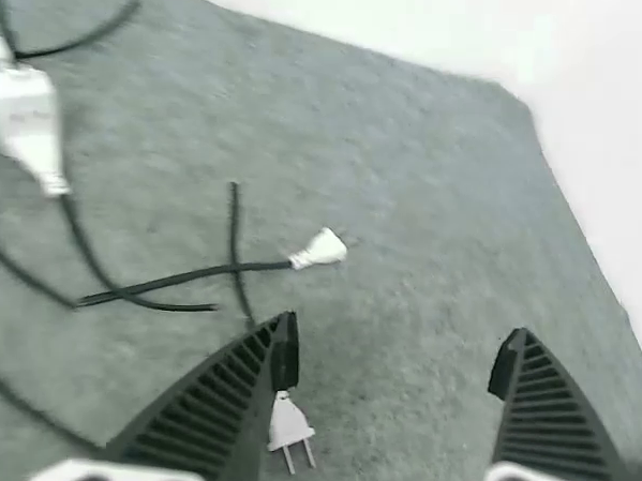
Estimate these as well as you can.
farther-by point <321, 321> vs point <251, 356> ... 7.9 in
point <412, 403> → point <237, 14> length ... 14.4 in
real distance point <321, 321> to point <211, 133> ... 6.3 in
